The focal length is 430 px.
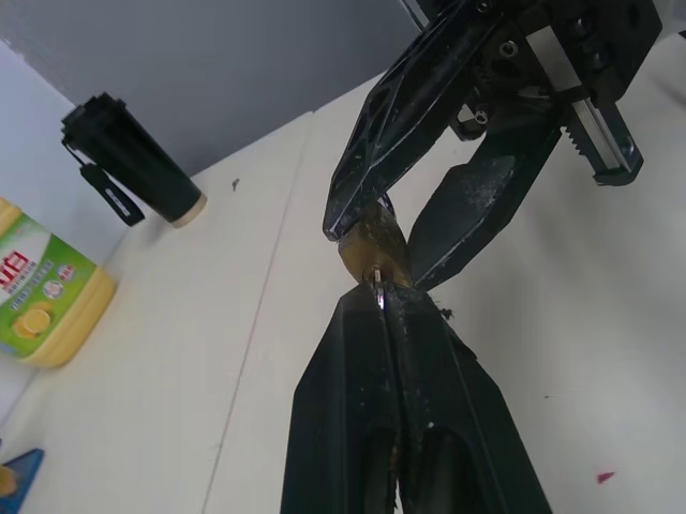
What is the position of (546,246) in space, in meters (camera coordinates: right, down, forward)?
(0.116, -0.006, 0.241)

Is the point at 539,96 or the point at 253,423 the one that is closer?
the point at 539,96

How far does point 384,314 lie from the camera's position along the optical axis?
3.15 inches

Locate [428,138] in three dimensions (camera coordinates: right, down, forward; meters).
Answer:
(0.022, -0.032, 0.112)

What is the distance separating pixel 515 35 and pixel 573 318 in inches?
5.78

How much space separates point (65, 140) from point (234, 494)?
1.637 ft

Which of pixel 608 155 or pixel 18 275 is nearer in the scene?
pixel 608 155

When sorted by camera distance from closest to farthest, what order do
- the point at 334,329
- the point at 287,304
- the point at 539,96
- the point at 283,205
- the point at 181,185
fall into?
the point at 334,329, the point at 539,96, the point at 287,304, the point at 283,205, the point at 181,185

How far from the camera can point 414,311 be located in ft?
0.255

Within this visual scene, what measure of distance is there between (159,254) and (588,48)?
593 mm

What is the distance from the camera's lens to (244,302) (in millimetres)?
387

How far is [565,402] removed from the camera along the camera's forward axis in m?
0.185

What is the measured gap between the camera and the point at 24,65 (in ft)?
2.348

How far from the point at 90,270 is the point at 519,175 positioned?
0.616 metres

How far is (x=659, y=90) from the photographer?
0.268 metres

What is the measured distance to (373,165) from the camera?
10.5 cm

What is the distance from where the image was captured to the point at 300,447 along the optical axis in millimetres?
59

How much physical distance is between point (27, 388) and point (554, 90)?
68.4 centimetres

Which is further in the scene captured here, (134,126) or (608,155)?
(134,126)

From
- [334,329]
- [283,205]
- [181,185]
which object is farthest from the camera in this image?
[181,185]

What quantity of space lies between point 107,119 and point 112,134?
1.9 centimetres

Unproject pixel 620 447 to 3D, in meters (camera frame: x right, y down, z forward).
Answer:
(0.109, 0.075, 0.164)

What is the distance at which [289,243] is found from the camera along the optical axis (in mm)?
412
